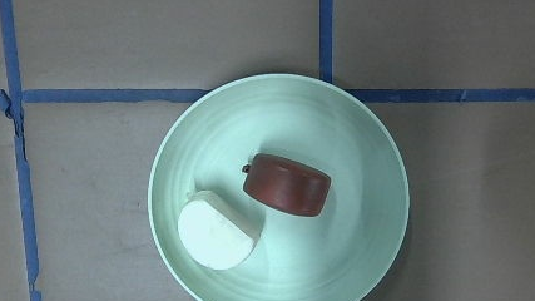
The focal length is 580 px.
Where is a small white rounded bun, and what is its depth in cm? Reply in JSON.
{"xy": [219, 238], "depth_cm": 43.6}
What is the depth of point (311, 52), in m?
0.446
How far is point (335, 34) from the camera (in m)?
0.443
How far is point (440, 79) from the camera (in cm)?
45.1
